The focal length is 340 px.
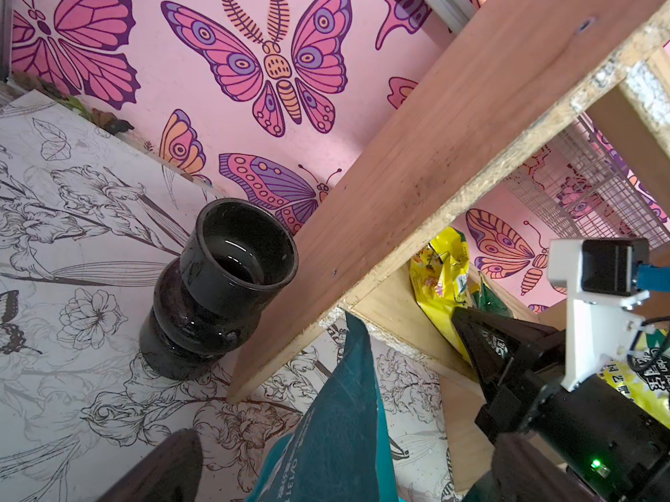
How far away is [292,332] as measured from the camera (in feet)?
1.004

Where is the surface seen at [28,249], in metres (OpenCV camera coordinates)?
(-0.308, -0.001, 0.356)

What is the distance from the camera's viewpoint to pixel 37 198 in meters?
0.390

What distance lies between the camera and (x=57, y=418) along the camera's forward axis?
0.295 metres

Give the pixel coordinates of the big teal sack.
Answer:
(341,434)

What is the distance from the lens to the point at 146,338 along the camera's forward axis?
0.348 meters

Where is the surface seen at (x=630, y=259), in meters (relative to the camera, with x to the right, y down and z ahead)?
(0.162, 0.004, 0.179)

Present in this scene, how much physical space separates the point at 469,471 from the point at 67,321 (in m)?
0.545

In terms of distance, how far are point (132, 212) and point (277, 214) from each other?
231 mm

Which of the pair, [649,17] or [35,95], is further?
[35,95]

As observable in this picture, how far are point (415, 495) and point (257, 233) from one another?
40.4 centimetres

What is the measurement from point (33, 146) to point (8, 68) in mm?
151

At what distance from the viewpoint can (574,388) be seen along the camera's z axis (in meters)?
0.202

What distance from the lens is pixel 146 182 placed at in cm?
48.8

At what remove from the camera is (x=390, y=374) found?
1.841 ft

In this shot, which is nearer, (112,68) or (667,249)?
(667,249)

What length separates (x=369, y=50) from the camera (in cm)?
45.3

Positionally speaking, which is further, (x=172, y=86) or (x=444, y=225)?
(x=172, y=86)
